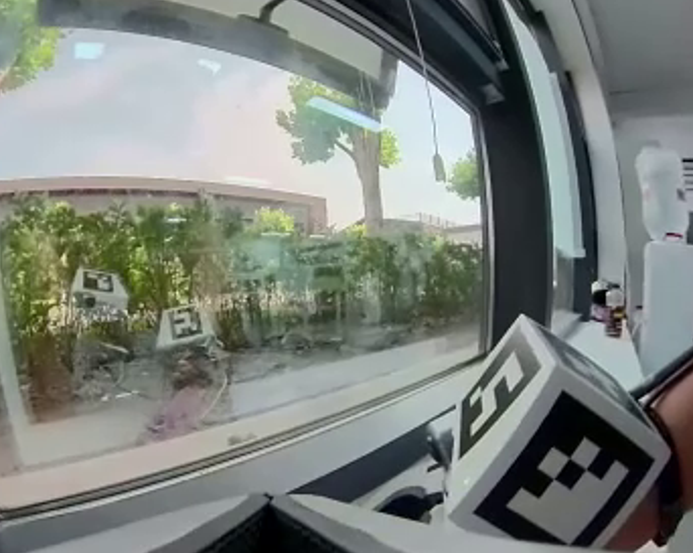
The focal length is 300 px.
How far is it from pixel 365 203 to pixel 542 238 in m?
0.436

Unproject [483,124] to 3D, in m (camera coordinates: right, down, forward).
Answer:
(0.326, -0.358, 0.716)

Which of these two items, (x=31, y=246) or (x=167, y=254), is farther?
(x=167, y=254)

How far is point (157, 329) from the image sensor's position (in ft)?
0.754

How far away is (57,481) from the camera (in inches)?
5.57

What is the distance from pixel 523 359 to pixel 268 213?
0.894 ft

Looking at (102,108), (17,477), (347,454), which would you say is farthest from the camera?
(347,454)

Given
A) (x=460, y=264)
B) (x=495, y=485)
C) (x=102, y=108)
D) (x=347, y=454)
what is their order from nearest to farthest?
(x=495, y=485) < (x=102, y=108) < (x=347, y=454) < (x=460, y=264)

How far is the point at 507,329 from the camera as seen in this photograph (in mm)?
679

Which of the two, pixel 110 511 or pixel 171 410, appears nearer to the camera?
pixel 110 511

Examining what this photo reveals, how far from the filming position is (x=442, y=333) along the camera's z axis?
1.891 ft

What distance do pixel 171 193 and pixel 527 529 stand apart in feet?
1.053

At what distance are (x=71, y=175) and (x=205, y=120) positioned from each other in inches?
5.33

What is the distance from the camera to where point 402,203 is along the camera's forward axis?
0.497 m

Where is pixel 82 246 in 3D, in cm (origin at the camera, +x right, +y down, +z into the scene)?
(-20.4, -3.5, 18.9)

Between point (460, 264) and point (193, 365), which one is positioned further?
point (460, 264)

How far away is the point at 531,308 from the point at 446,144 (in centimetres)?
37.4

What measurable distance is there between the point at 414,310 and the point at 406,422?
0.661 feet

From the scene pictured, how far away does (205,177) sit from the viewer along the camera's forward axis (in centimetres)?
27.2

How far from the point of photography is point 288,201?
0.342 meters

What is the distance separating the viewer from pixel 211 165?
277 millimetres

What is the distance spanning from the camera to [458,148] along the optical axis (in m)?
0.657

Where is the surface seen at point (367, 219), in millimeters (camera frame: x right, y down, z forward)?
(30, -78, 437)
